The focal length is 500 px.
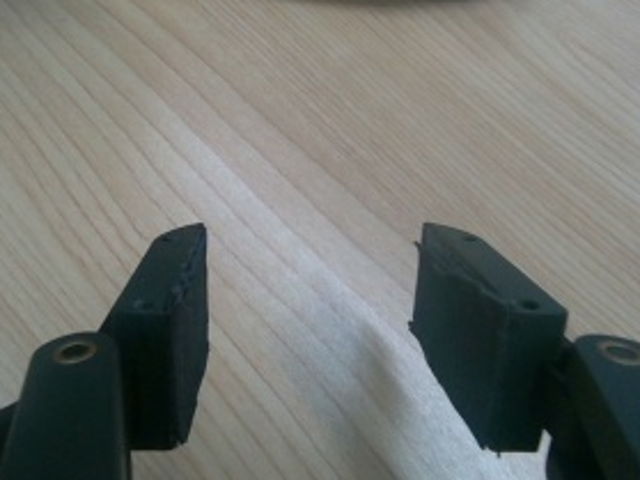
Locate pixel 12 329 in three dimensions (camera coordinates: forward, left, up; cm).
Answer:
(13.1, 8.6, -2.5)

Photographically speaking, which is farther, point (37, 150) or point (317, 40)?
point (317, 40)

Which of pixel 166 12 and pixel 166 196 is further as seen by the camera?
pixel 166 12

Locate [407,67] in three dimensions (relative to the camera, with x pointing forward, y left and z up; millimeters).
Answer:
(177, -30, 60)

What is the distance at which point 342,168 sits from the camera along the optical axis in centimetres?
15.8

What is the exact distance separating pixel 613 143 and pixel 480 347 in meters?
0.121

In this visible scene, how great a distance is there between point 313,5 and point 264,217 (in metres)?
0.092

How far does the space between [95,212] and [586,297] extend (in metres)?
0.144

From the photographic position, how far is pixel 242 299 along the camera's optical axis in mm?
138

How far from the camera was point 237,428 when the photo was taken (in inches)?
4.89

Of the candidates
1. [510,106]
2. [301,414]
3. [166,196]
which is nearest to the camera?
[301,414]

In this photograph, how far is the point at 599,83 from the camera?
0.177 m

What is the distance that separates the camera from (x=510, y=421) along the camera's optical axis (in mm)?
77

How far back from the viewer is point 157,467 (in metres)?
0.119

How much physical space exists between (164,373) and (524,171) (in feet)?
0.434

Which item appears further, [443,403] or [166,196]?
[166,196]

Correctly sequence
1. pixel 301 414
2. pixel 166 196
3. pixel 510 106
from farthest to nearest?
pixel 510 106 > pixel 166 196 > pixel 301 414

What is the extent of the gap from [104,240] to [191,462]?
68 millimetres

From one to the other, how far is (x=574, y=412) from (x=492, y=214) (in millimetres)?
92

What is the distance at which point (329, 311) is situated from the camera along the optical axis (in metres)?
0.138

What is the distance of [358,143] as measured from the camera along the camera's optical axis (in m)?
0.163

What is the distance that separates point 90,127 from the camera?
161 millimetres

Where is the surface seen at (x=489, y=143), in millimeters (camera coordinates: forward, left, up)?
(165, -54, 31)
